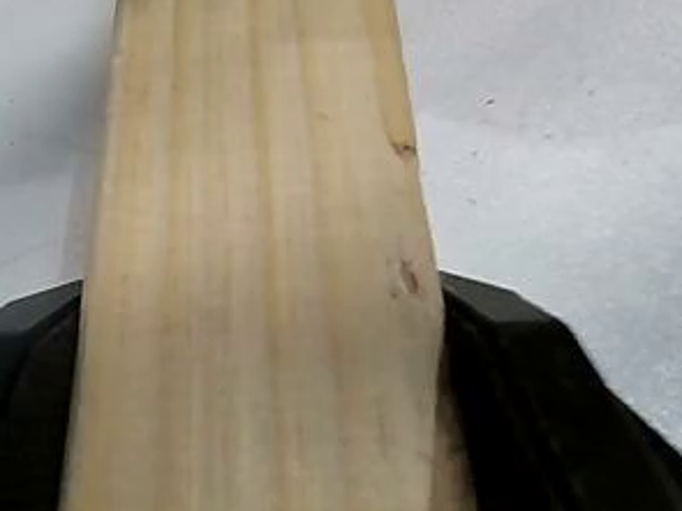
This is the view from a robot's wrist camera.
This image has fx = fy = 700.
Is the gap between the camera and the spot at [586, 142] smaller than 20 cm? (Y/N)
Y

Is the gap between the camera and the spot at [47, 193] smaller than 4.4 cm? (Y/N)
N

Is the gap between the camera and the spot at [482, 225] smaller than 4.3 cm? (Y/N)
N

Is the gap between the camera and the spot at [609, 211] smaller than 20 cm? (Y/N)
Y

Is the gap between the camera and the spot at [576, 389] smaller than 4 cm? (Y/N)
N

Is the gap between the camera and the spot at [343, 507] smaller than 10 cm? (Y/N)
Y

